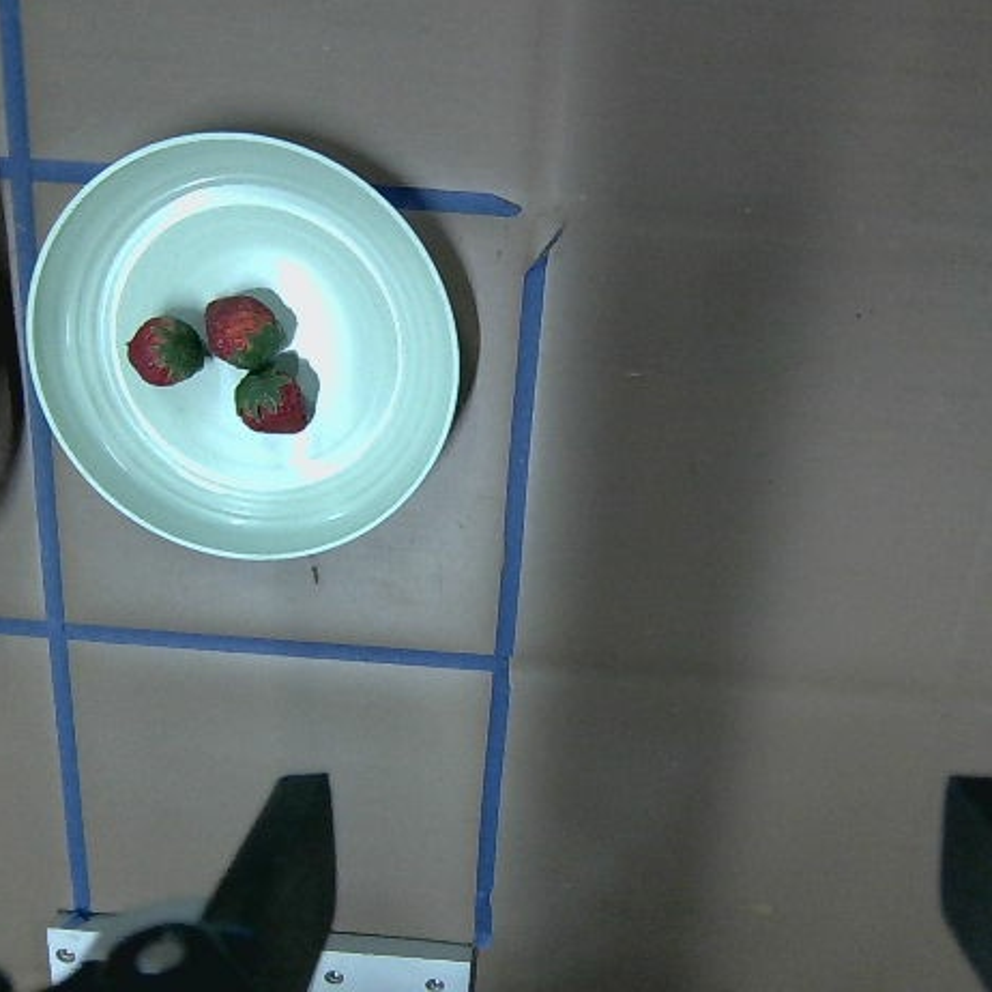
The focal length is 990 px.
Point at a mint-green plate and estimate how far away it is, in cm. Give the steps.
Pixel: (200, 217)
Edges: (84, 188), (400, 504)
Apparent span = √((400 - 84)² + (504 - 188)²) = 447 px
Real span ≈ 19.7 cm
Depth = focal length · real span / apparent span = 990 · 19.7 / 447 = 43.6 cm
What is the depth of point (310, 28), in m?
0.432
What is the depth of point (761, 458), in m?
0.494
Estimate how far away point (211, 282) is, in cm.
46.5
